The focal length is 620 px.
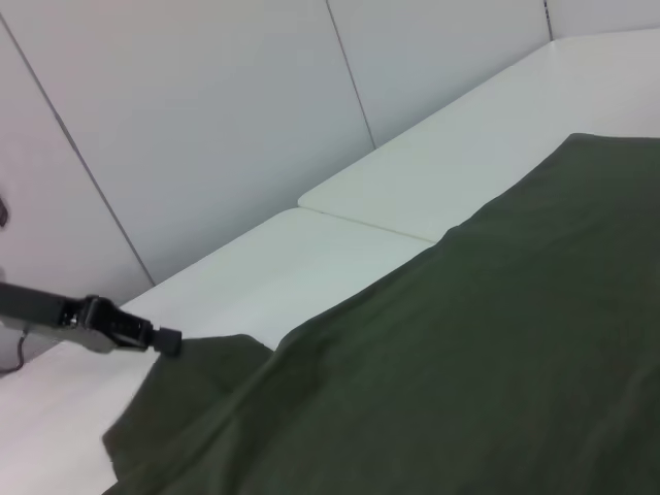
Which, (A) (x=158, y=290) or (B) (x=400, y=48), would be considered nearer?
(A) (x=158, y=290)

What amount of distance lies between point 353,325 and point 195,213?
40.9 cm

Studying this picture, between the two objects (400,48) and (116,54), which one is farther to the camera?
(400,48)

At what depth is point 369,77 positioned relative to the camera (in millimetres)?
960

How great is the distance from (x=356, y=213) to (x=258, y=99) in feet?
0.793

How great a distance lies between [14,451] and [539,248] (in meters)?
0.504

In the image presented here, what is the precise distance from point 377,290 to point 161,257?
0.401 meters

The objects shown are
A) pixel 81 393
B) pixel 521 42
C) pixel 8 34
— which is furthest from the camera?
pixel 521 42

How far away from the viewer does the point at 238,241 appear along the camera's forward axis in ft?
2.705

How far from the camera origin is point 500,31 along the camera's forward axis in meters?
1.048

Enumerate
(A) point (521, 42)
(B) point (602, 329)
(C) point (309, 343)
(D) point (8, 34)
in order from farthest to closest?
1. (A) point (521, 42)
2. (D) point (8, 34)
3. (C) point (309, 343)
4. (B) point (602, 329)

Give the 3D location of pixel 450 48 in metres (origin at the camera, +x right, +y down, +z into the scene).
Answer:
(0.184, -0.324, 1.015)

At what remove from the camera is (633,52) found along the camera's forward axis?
92.3 cm

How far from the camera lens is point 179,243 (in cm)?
87.8

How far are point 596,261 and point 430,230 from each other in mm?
190

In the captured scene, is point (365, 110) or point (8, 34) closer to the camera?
point (8, 34)

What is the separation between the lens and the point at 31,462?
0.542 m

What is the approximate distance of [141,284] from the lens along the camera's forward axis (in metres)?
0.863

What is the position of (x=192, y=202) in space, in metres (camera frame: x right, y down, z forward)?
(-0.200, -0.065, 0.869)

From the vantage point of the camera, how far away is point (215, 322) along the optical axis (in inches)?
25.48

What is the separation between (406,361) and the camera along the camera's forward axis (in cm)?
48.0

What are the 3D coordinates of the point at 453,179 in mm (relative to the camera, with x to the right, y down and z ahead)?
(142, -84, 755)

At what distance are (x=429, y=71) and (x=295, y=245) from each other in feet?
1.425
